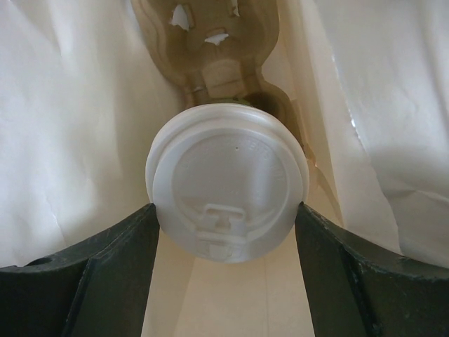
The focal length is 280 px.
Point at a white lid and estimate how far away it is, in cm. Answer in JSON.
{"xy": [228, 172], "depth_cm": 14.2}
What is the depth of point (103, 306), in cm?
8.0
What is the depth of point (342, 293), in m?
0.084
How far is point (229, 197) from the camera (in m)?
0.144
